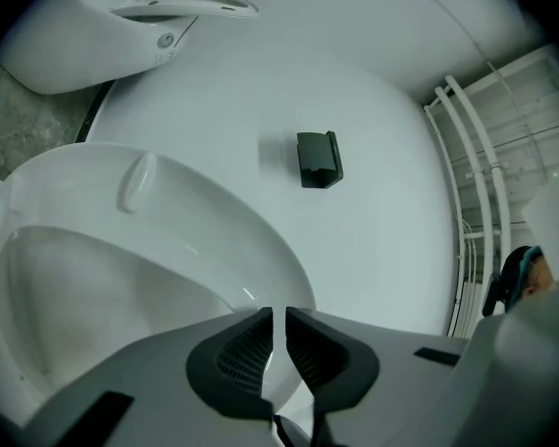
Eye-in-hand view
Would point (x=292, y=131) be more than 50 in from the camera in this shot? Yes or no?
no
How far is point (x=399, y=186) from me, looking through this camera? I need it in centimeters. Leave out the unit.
66.0
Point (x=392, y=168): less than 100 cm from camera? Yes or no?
yes
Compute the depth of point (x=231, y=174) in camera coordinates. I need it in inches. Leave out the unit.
17.6
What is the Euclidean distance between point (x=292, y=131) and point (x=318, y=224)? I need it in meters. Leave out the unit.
0.367
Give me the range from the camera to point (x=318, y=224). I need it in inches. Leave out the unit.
19.7
